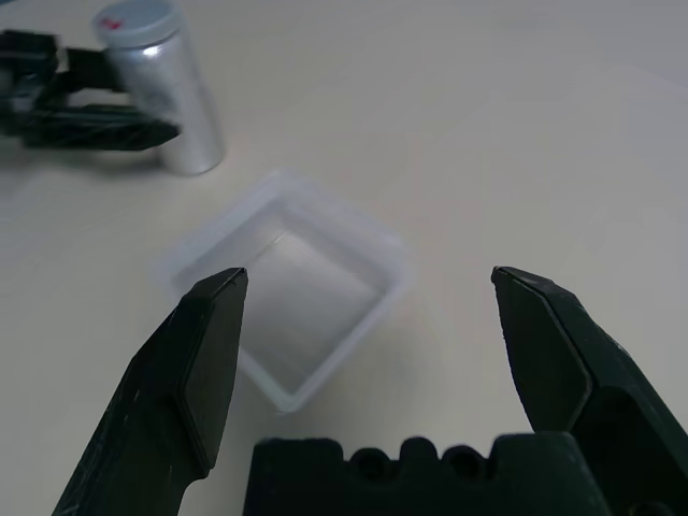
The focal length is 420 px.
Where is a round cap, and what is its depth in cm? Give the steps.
Location: (137, 22)
Edge pixels: (95, 27), (179, 18)
Apparent size = √((179 − 95)² + (27 − 18)²) = 84 px
Actual size ≈ 5.2 cm
Distance = focal length × actual size ÷ apparent size = 420 × 5.2 ÷ 84 = 26.0 cm
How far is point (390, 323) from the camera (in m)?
0.248
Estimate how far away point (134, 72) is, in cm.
27.9
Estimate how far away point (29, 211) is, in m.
0.336
